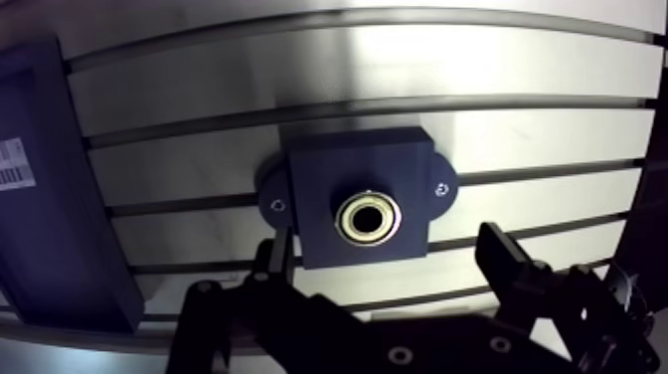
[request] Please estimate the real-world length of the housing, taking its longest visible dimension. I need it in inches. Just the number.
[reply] 4.7
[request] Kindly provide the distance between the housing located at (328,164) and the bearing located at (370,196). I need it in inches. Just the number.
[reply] 1.1
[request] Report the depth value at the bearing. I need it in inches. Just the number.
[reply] 7.7
